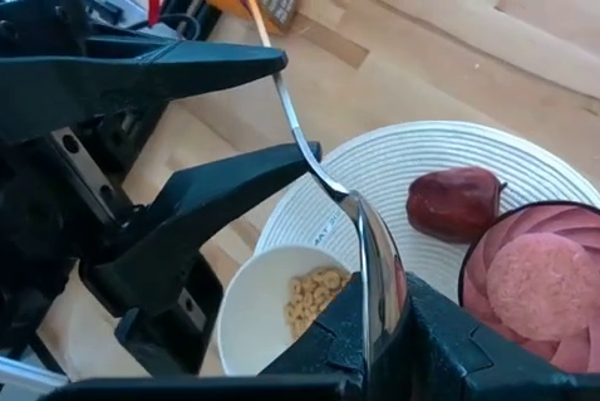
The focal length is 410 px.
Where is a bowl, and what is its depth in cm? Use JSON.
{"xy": [254, 335], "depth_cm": 38.3}
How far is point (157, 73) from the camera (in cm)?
11.2
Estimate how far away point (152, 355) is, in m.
0.160
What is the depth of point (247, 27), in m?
0.478
